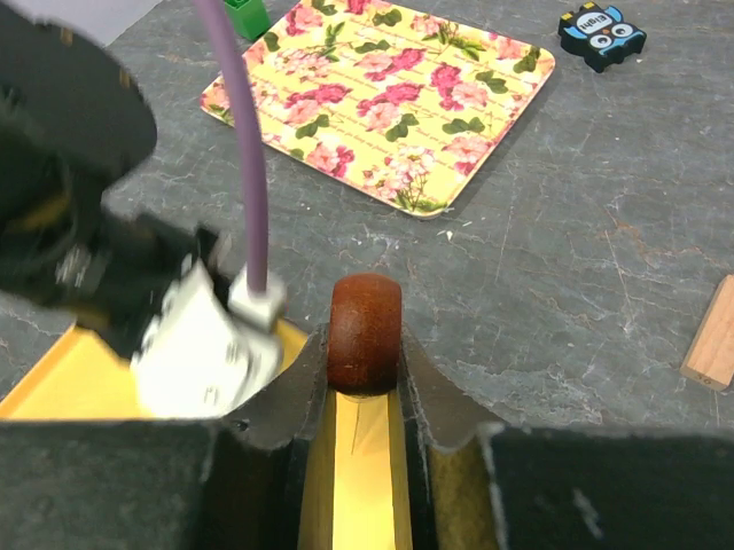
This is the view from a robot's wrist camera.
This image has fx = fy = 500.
Q: Hey, which is nearer the camera, the spot at pixel 236,442 or the spot at pixel 237,235?
A: Pretty sure it's the spot at pixel 236,442.
Q: The spot at pixel 90,401 closer than 0.2 m to the lens?
A: No
Q: How far from the spot at pixel 211,87 is the spot at pixel 90,401?
A: It comes to 0.322 m.
Q: between the spot at pixel 401,260 and the spot at pixel 270,179 which is further from camera
A: The spot at pixel 270,179 sits farther back.
Q: How far is the spot at pixel 717,26 from where the picture was taken?
A: Estimated at 0.446 m.
Q: distance from the spot at pixel 237,235 to the spot at pixel 401,260?
A: Just about 0.148 m.
